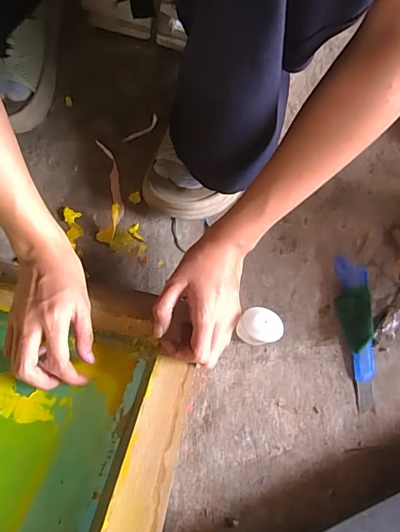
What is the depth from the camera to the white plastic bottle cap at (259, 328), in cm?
38.4
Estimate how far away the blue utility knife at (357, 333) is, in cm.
44.9
